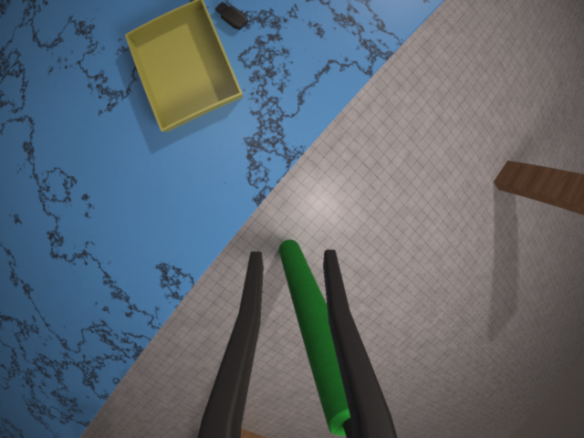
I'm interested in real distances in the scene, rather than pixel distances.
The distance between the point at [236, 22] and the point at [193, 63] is 6.3 cm.
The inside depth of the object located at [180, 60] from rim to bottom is 2.1 cm.
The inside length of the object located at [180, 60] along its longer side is 11.4 cm.
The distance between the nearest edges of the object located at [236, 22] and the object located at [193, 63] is 0.8 cm.
